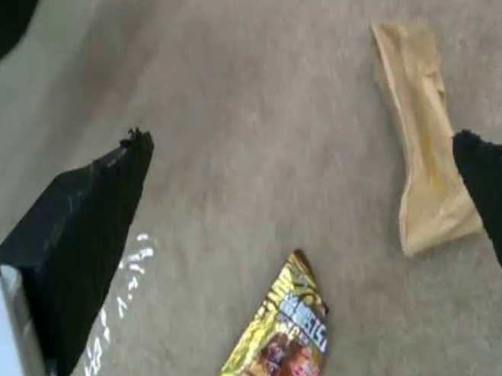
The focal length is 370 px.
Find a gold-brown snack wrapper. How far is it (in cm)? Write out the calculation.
Pixel: (280, 352)
Edge pixels: (255, 315), (324, 357)
Size in the image = √((324 − 255)² + (357 − 315)²) = 81 px
True size ≈ 7.1 cm
Distance from the camera = focal length × true size ÷ size in the image = 370 × 7.1 ÷ 81 = 32.4 cm
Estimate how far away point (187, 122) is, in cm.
47.3
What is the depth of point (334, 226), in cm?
38.0
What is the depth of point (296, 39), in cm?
47.1
